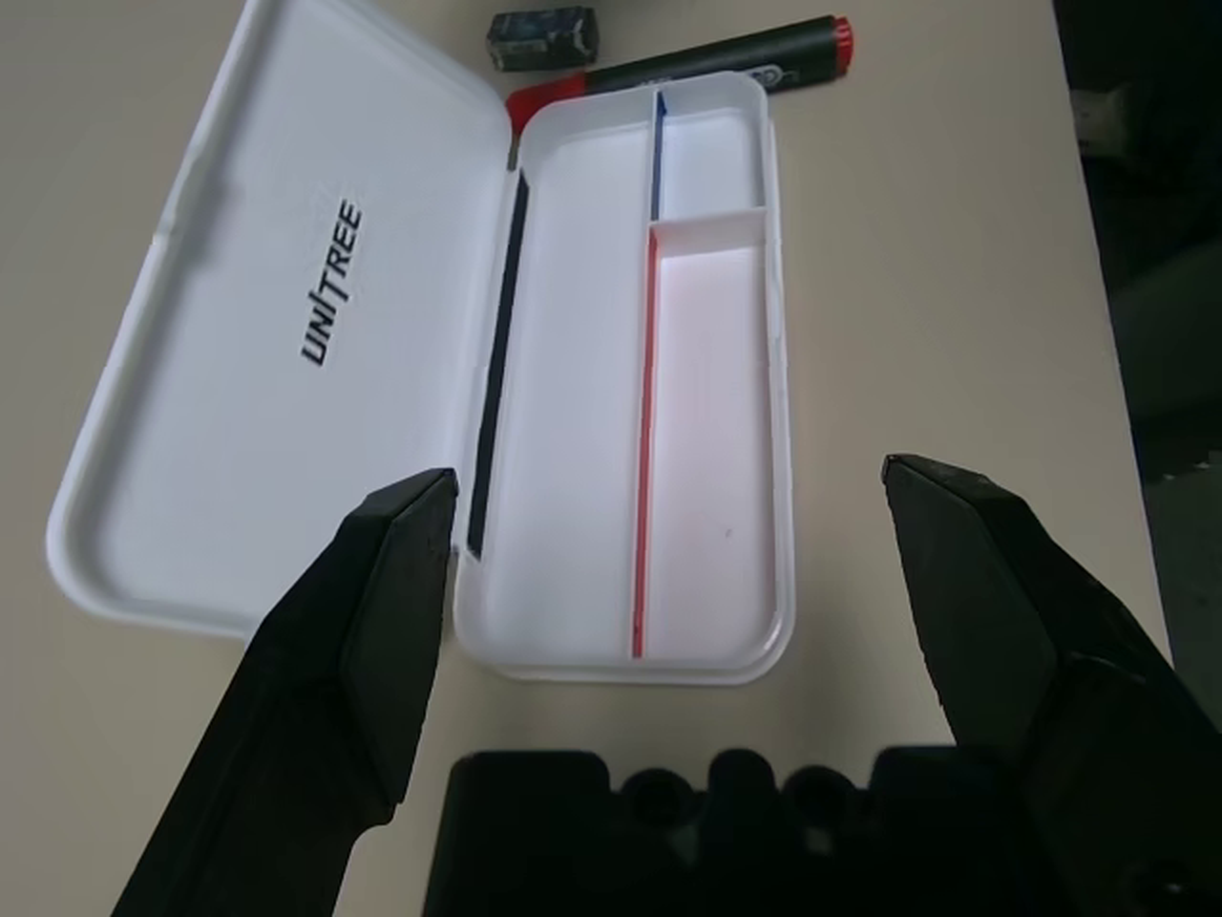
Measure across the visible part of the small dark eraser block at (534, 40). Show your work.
True span ≈ 4.4 cm
Edges: (487, 45), (597, 35)
Span in the image = sqrt((597 - 487)^2 + (45 - 35)^2) = 110 px
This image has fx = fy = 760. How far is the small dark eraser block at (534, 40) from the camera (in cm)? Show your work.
Distance = focal length * true span / span in the image = 760 * 4.4 / 110 = 30.4 cm
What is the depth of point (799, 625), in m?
0.190
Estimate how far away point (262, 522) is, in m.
0.175
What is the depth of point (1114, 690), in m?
0.071
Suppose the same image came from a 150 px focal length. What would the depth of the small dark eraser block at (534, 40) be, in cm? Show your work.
Distance = focal length * true span / span in the image = 150 * 4.4 / 110 = 6.0 cm
